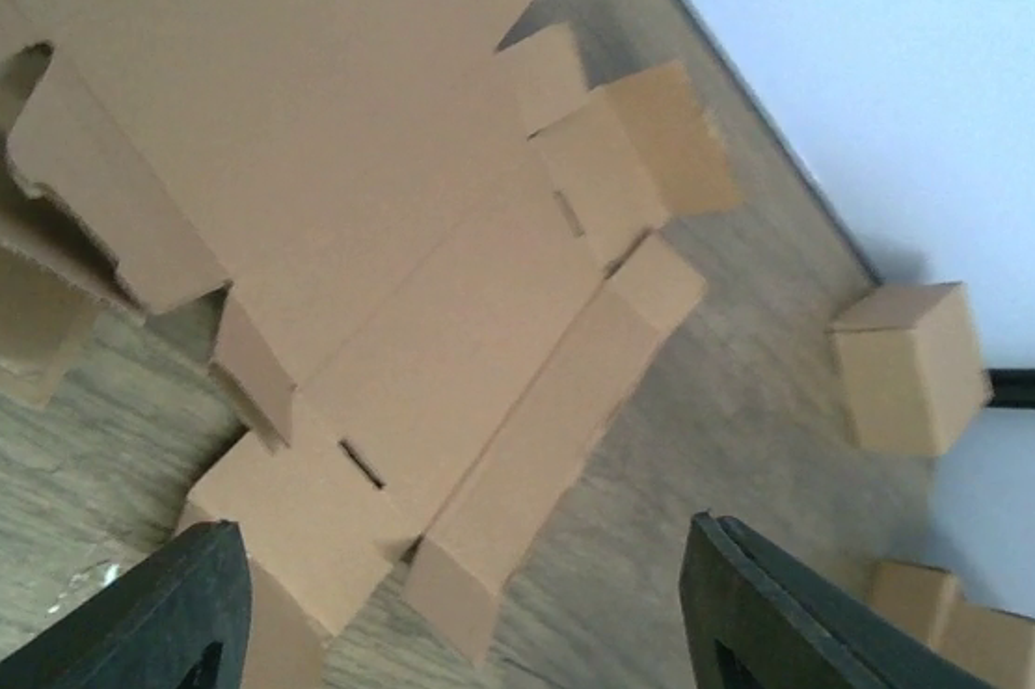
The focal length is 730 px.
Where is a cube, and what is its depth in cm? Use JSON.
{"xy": [913, 367], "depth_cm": 52.4}
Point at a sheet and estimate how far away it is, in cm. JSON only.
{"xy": [399, 349], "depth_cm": 31.3}
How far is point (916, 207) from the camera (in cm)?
57.6
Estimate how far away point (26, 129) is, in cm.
19.0
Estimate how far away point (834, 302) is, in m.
0.580
